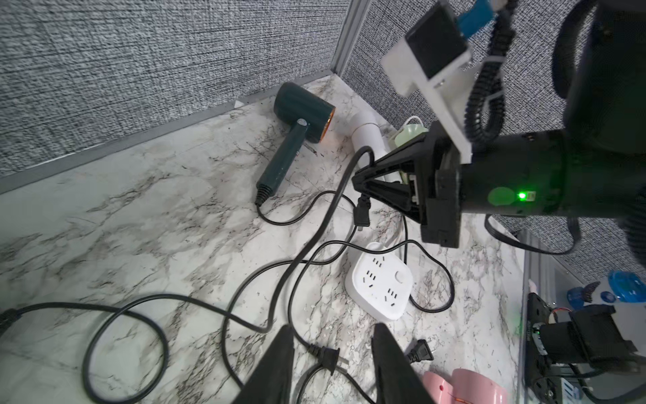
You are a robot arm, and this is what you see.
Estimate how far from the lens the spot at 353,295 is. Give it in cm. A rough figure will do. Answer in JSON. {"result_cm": 34}
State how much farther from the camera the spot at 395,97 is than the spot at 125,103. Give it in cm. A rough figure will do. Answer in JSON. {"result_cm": 34}
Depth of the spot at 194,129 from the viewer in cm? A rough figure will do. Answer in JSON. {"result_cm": 38}
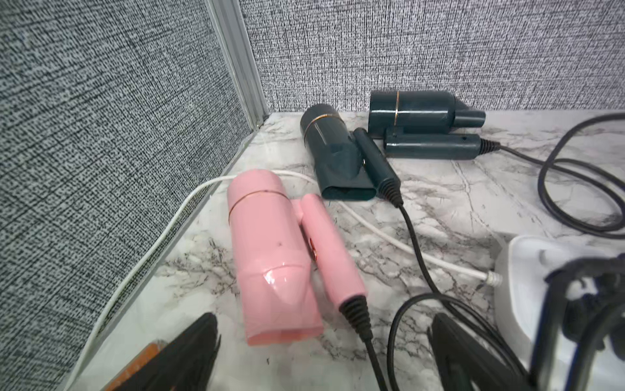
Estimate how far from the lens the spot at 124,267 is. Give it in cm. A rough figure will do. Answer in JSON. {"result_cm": 29}
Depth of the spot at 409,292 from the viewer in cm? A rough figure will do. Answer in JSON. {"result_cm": 20}
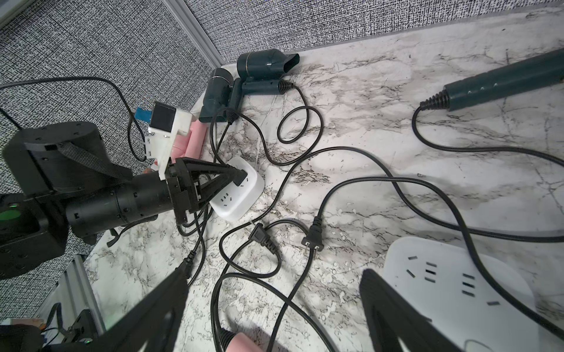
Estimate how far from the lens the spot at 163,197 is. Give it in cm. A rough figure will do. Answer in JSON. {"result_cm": 25}
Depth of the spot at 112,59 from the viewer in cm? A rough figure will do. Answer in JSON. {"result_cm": 56}
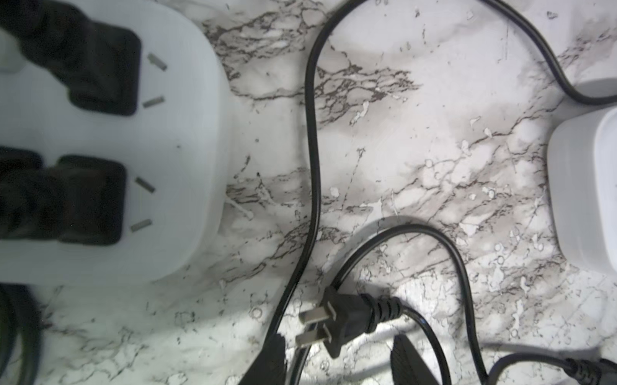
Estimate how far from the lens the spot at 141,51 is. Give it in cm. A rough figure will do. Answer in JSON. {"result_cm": 10}
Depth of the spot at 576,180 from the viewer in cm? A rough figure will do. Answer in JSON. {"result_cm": 13}
